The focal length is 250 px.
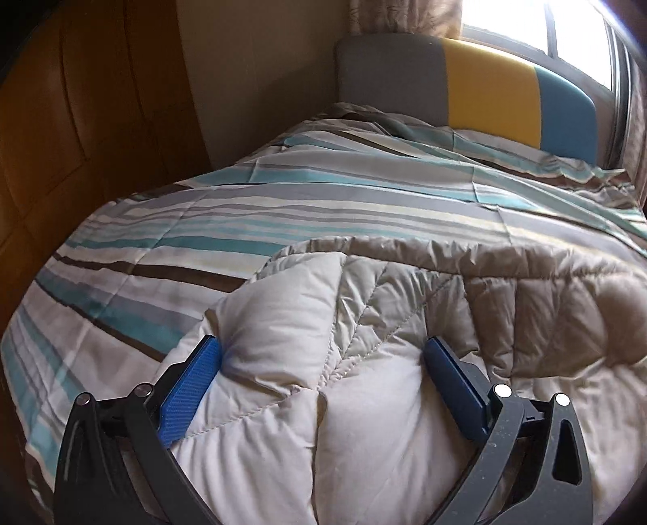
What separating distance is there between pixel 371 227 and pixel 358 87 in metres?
0.715

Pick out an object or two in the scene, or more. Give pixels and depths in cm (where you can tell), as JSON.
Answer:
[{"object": "wooden wall panel", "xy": [81, 121]}, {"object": "puffy cream quilted garment", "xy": [404, 323], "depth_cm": 11.3}]

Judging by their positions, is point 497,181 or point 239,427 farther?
point 497,181

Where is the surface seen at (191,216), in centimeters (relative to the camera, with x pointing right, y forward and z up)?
(-17.7, 30.2, 7.4)

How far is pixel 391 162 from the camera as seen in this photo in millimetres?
434

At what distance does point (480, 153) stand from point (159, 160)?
1.423 meters

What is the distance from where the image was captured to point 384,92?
0.654 m

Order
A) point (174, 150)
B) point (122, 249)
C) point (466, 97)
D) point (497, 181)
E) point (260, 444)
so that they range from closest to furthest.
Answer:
point (260, 444)
point (122, 249)
point (497, 181)
point (466, 97)
point (174, 150)

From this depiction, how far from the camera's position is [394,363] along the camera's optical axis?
0.099 metres

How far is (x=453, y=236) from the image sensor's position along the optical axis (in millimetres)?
229

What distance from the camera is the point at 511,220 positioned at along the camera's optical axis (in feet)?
0.821

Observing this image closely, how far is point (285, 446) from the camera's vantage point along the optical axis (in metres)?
0.071

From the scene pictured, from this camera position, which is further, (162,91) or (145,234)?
(162,91)

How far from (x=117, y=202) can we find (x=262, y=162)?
366 mm

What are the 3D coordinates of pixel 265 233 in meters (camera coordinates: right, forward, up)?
(-0.060, 0.255, 0.039)

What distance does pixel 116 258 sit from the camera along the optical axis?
265 mm

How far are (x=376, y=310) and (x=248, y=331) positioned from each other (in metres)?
0.060

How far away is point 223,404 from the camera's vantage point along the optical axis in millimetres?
85
